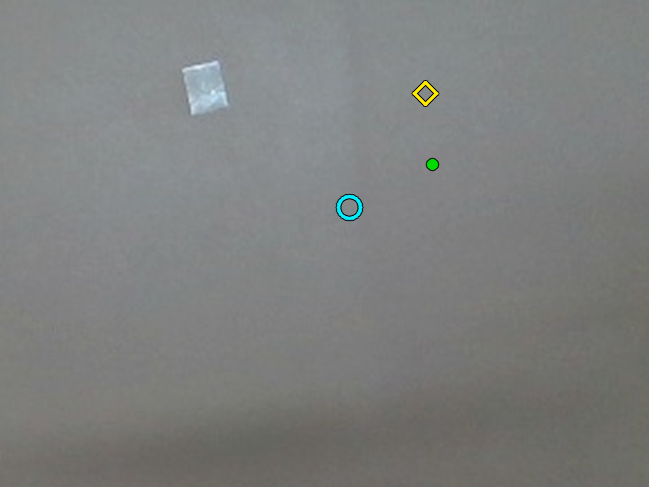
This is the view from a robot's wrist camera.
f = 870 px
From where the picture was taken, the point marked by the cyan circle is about 22.5 inches away.
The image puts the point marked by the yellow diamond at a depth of 22.6 inches.
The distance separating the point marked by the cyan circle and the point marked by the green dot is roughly 2.3 inches.
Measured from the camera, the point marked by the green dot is 22.7 inches away.
